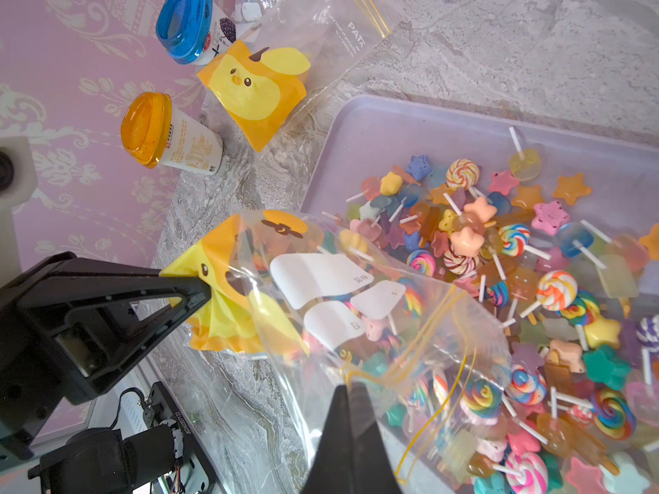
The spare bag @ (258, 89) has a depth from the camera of 30 centimeters.
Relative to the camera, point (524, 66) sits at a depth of 22 centimeters.
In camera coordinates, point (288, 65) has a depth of 29 centimeters.
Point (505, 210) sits 21 centimeters from the camera.
